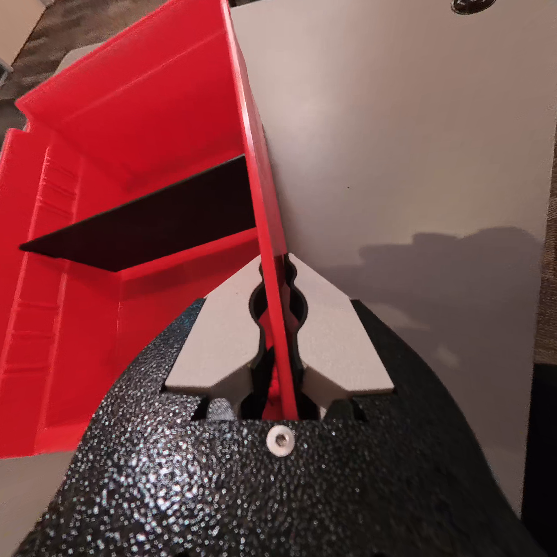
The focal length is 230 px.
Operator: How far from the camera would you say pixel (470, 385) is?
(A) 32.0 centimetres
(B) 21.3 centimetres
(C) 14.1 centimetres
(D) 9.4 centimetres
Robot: C
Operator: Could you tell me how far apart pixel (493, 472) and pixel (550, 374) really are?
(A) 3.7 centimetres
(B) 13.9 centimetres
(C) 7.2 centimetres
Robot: C
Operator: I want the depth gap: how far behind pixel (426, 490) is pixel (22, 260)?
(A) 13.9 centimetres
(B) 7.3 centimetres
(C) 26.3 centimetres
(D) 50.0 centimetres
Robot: A
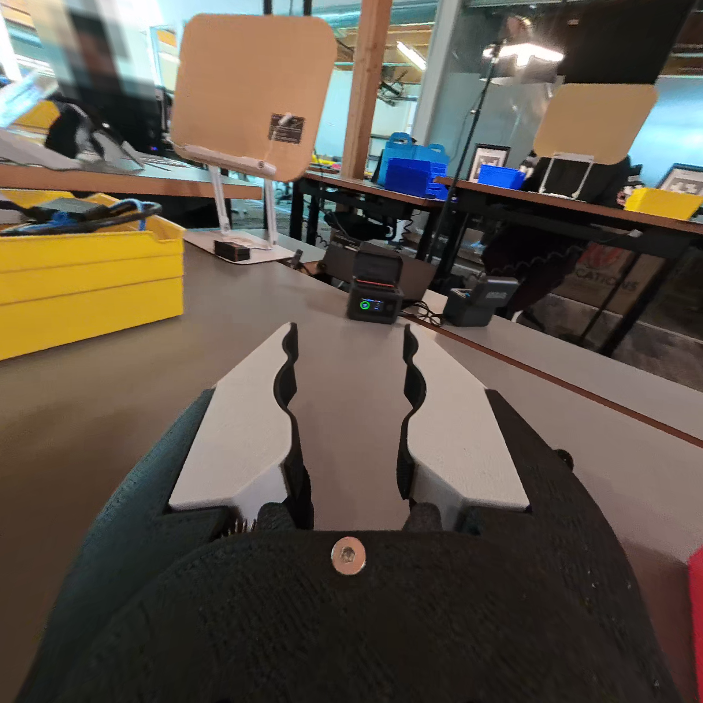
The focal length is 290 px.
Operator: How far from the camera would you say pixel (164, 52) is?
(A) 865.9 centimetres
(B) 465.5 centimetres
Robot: B
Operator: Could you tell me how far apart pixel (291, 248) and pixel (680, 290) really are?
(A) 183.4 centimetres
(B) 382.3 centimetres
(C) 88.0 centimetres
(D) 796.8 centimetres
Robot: B
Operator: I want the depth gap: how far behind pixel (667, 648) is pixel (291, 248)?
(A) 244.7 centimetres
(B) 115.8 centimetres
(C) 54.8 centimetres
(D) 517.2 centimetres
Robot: C
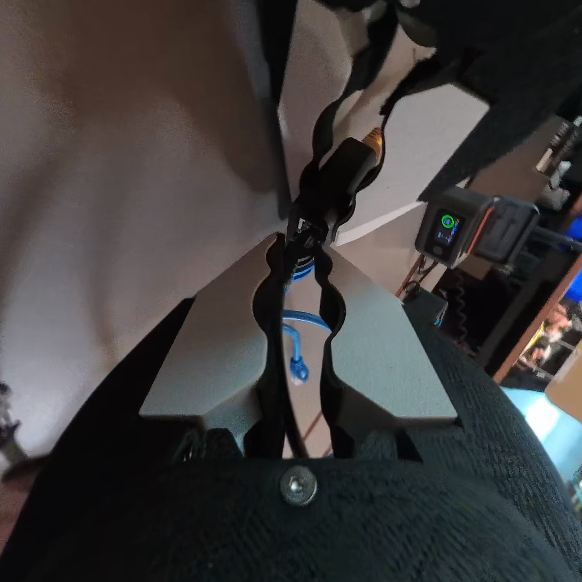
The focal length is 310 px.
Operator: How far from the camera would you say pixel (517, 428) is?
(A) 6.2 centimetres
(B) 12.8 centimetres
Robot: A
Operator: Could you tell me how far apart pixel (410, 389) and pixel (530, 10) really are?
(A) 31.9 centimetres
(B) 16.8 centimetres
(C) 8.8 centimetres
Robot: C
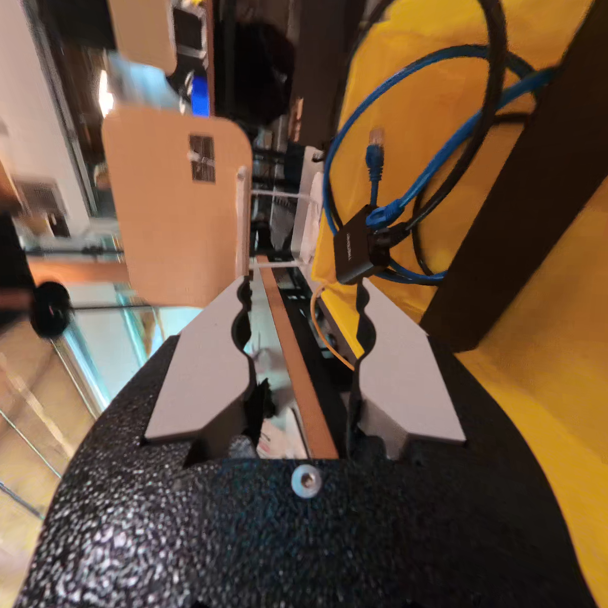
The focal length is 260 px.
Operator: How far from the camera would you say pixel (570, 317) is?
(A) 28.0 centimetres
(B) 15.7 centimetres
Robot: B
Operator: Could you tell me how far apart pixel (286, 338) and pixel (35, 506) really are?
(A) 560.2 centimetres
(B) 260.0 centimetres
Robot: A
